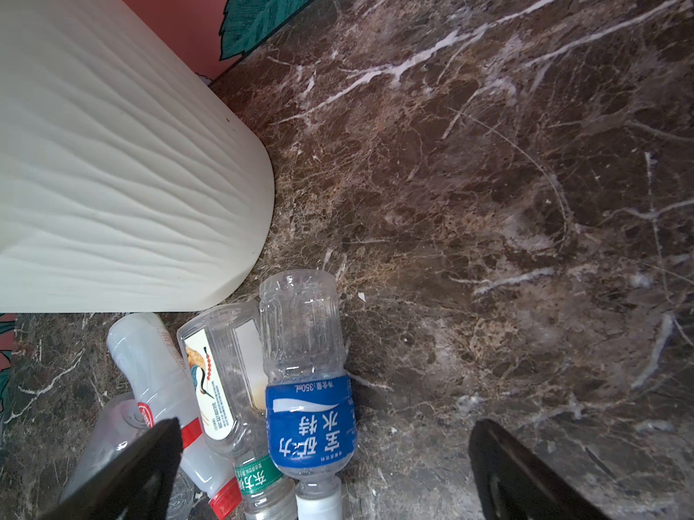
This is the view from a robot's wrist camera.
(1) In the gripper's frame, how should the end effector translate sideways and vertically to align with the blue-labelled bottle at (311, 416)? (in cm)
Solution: left 0.9 / down 7.4
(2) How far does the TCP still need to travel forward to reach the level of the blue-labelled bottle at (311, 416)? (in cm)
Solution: 6.4
